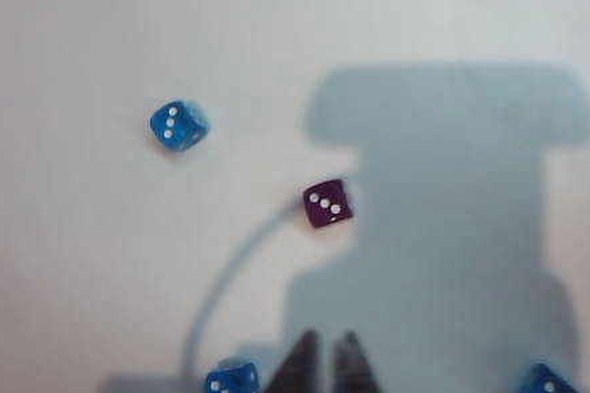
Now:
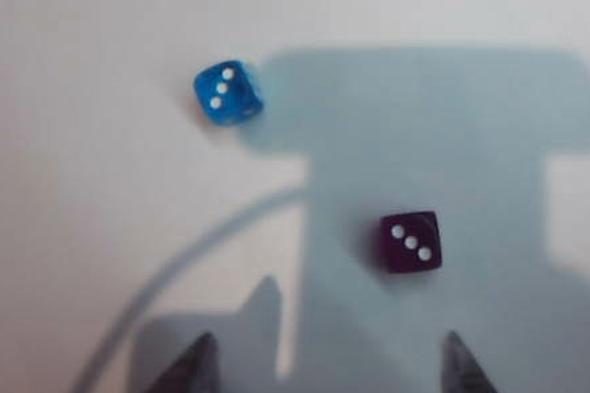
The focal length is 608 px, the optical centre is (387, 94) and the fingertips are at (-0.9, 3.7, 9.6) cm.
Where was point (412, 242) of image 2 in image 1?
[325, 202]
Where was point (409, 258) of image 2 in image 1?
[324, 214]
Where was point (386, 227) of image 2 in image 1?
[307, 196]
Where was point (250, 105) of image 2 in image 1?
[195, 131]
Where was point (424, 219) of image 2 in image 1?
[333, 185]
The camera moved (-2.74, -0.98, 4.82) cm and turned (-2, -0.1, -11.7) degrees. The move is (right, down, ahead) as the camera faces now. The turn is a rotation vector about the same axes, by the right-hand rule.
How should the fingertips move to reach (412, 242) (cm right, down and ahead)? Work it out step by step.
In image 1: (325, 202)
Lens distortion: small
Without the rotation = (325, 202) rotated by (2, 0.1, 11.7) degrees = (308, 166)
Parallax in x = 308 - 412 = -104 px
Pixels from centre = 308 - 387 = -79 px
Depth = (focal length * move right - pixels from centre * move ahead) / parallax = (608 * (-2.74) - (-79) * 4.82) / (-104) = (-1665.92 - (-380.78)) / (-104) = -1285.14 / (-104) = 12.4 cm
Right of the camera = (x - centre x) * depth / focal length = (412 - 387) * 12.4 / 608 = 0.5 cm
Down from the camera = (y - centre y) * depth / focal length = (242 - 94) * 12.4 / 608 = 3.0 cm
Offset = (right, down, depth) - fingertips = (0.5, 3.0, 12.4) - (-0.9, 3.7, 9.6) = (1.4, -0.7, 2.8) cm
Between the fingers? no
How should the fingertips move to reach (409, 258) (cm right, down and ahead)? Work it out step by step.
In image 1: (324, 214)
Lens distortion: small
Without the rotation = (324, 214) rotated by (2, 0.1, 11.7) degrees = (305, 177)
Parallax in x = 305 - 409 = -104 px
Pixels from centre = 305 - 387 = -82 px
Depth = (focal length * move right - pixels from centre * move ahead) / parallax = (608 * (-2.74) - (-82) * 4.82) / (-104) = (-1665.92 - (-395.24)) / (-104) = -1270.68 / (-104) = 12.2 cm
Right of the camera = (x - centre x) * depth / focal length = (409 - 387) * 12.2 / 608 = 0.4 cm
Down from the camera = (y - centre y) * depth / focal length = (258 - 94) * 12.2 / 608 = 3.3 cm
Offset = (right, down, depth) - fingertips = (0.4, 3.3, 12.2) - (-0.9, 3.7, 9.6) = (1.3, -0.4, 2.6) cm
Between the fingers? no
